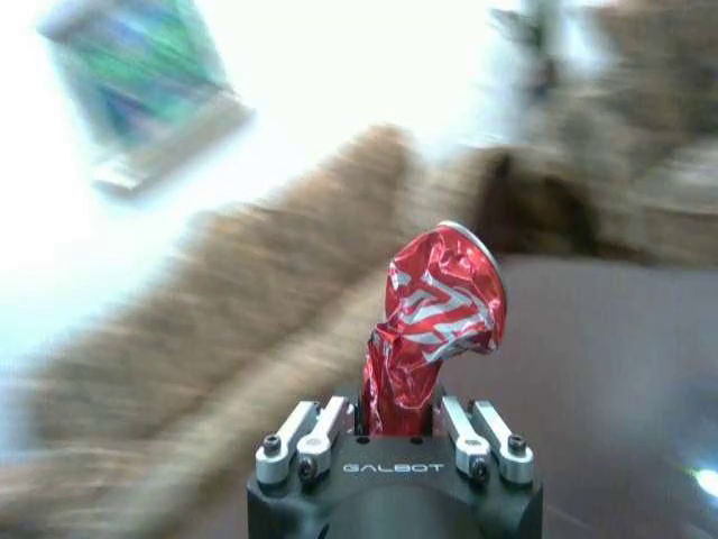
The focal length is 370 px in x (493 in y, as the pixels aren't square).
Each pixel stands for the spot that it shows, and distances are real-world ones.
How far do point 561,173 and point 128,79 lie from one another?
1877mm

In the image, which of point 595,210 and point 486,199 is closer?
point 595,210

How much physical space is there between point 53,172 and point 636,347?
87.39 inches

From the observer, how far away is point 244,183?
1.865 m

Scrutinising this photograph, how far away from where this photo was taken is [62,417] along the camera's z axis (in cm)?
147.9

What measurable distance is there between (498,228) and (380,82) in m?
1.036

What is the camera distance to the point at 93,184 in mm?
1726

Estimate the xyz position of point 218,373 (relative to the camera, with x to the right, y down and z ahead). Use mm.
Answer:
(-612, 310, 1555)

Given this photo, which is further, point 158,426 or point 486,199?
point 158,426

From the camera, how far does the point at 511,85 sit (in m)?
2.183

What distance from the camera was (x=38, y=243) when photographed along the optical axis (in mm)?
1703

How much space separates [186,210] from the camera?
71.59 inches

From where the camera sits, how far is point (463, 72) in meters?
2.107

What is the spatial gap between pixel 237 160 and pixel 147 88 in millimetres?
472

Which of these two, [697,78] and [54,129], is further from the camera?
[54,129]

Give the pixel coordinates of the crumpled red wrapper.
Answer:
(440,312)

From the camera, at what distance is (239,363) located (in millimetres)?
1560

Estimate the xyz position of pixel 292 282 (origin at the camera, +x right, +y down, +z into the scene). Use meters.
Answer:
(-0.308, 0.019, 1.626)
